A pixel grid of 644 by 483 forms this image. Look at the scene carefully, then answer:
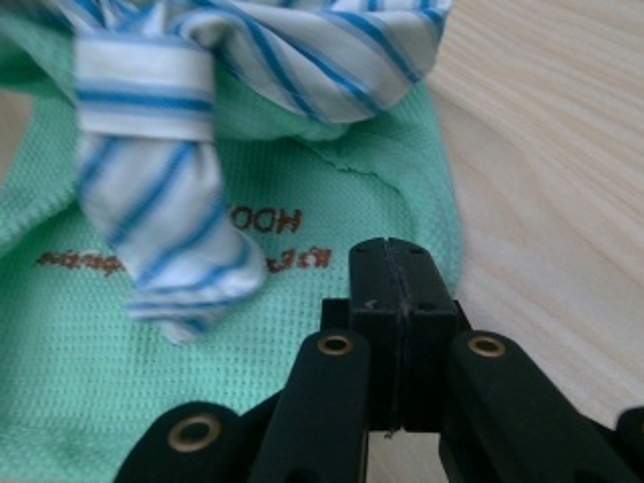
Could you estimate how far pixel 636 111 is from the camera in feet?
0.497

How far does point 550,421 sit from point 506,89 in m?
0.145

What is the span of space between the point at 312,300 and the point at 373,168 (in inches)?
2.20

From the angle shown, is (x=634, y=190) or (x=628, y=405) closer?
(x=628, y=405)

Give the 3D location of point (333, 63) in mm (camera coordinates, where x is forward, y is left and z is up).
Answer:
(103, -3, 42)

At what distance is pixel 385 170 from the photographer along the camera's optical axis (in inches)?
5.79

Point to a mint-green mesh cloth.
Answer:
(27, 341)

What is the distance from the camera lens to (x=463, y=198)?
0.144 meters

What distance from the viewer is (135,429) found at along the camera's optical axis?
106mm

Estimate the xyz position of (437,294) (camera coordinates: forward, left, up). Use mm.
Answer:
(74, -20, -9)

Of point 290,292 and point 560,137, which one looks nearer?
point 290,292

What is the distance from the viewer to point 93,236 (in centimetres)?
15.3

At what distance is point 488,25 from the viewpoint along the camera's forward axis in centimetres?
18.1

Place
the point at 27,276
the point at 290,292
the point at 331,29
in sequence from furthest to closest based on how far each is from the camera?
the point at 27,276 → the point at 290,292 → the point at 331,29

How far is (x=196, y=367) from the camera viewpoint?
0.128 meters

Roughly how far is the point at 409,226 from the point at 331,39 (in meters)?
0.057

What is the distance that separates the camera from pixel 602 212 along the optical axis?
135mm

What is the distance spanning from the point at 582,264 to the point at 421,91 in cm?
8.3
